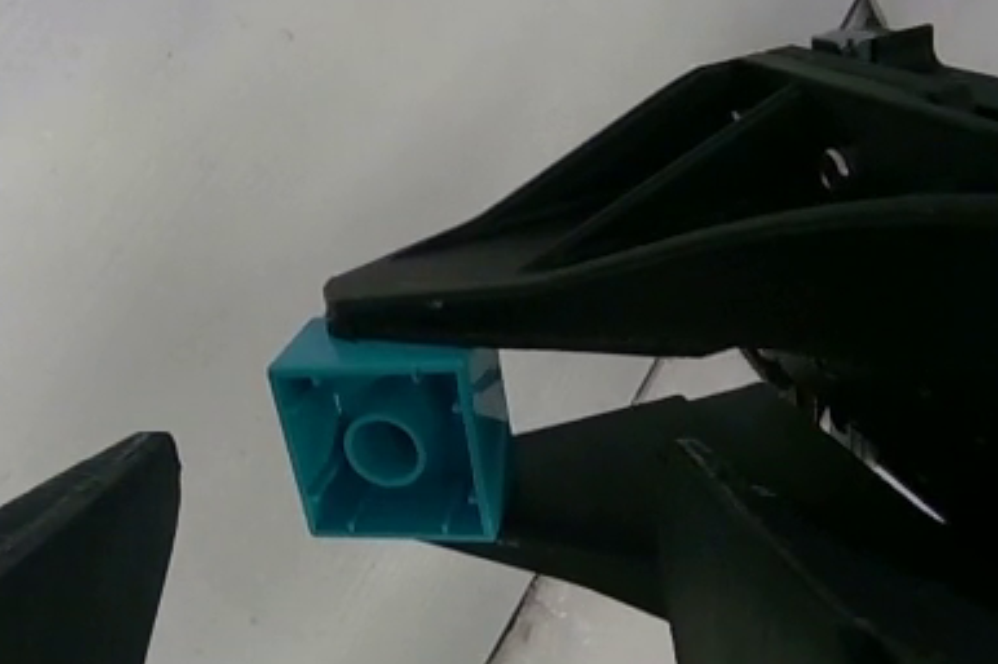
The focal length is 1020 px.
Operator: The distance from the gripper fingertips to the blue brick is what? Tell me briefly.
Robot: Roughly 1.4 cm.
